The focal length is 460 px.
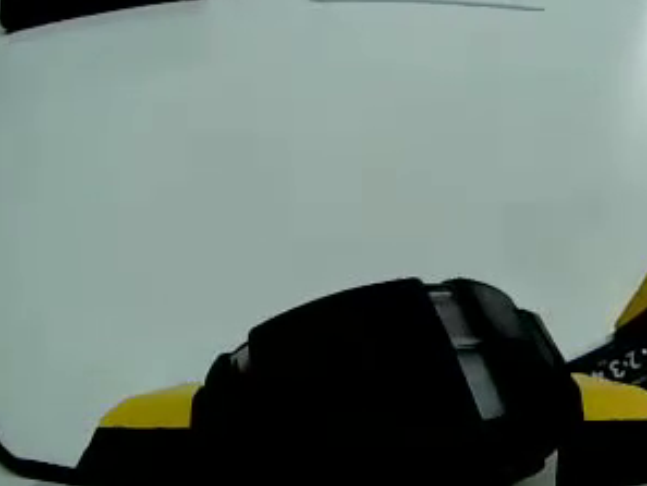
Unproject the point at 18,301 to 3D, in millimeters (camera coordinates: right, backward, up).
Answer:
(-135, -172, -32)

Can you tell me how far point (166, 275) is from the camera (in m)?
0.190

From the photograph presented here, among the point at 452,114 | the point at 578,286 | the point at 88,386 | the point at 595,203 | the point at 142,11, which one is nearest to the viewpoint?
the point at 88,386

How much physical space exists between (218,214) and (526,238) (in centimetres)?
14.8

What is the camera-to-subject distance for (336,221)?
0.708ft

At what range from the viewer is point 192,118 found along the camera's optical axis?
0.265 metres

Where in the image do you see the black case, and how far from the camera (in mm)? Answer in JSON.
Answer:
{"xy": [391, 428], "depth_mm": 70}

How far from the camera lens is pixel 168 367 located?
16.3cm

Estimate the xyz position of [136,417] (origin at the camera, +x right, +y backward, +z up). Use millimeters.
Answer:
(-43, -95, -41)

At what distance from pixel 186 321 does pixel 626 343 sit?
17.9 cm

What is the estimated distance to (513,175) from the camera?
243 mm

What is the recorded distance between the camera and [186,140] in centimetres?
25.1

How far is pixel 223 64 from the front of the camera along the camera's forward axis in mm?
312

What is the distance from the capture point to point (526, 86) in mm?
320

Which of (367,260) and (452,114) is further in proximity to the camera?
(452,114)

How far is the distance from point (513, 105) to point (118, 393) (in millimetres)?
295

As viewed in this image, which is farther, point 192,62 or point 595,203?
point 192,62

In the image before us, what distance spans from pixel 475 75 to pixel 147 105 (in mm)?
241
